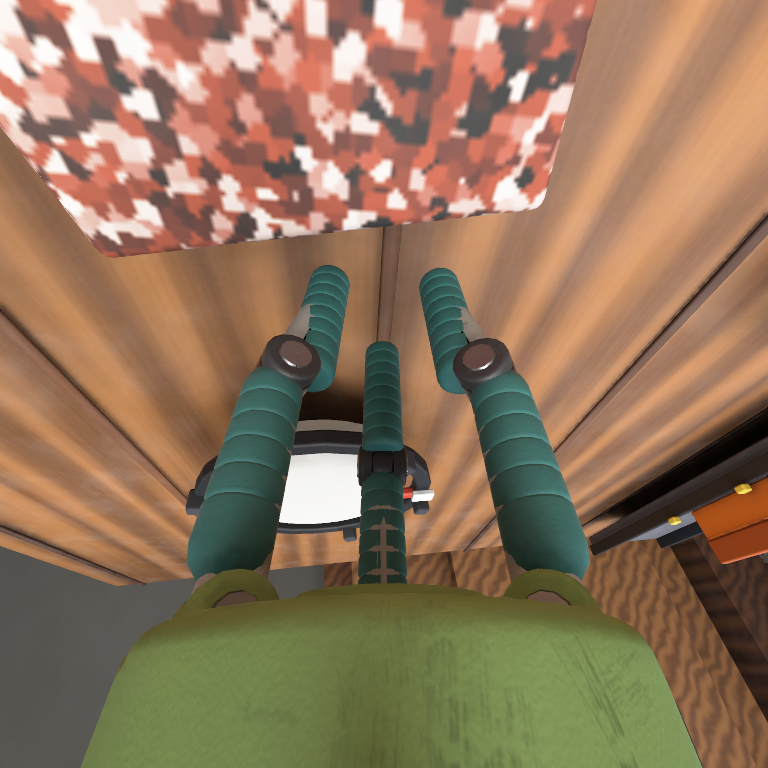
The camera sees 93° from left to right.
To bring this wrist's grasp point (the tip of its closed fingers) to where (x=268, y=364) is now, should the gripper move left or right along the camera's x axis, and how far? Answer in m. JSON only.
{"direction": "left", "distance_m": 0.026}

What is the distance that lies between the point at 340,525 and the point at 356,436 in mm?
140

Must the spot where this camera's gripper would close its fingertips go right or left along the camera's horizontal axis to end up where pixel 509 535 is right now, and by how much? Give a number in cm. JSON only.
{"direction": "right", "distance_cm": 2.2}

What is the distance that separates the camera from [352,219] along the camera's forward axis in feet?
0.282

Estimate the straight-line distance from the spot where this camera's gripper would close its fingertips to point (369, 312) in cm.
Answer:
6.6

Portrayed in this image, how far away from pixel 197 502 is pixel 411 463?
132mm

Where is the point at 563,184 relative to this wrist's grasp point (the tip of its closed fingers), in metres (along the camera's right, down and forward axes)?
(0.074, -0.062, 0.021)

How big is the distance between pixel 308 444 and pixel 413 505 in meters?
0.118

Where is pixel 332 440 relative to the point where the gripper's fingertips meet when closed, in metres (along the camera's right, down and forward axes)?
(-0.027, 0.050, 0.064)

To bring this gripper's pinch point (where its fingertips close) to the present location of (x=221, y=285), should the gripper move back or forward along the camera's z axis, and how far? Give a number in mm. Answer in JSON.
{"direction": "forward", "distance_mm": 41}

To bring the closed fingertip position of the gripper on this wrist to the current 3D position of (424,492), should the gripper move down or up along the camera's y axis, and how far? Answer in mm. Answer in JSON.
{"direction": "down", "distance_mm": 95}

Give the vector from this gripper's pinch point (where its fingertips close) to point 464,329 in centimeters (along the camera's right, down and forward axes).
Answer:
(2.2, 0.5, -2.9)

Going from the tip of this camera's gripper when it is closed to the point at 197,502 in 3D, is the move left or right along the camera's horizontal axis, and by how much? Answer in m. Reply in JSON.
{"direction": "left", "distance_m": 0.113}

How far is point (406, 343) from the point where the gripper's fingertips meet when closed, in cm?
8.6

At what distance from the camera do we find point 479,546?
2.115ft

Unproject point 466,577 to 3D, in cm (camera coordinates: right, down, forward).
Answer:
(24.1, 56.6, 106.2)

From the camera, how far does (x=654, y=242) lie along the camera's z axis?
17.6 cm

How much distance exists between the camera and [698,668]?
96.1cm

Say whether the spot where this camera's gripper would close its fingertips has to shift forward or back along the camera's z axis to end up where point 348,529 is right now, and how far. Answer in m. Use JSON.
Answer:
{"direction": "forward", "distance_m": 0.177}

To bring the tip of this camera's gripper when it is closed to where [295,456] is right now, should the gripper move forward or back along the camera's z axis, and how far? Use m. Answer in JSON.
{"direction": "forward", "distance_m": 0.079}
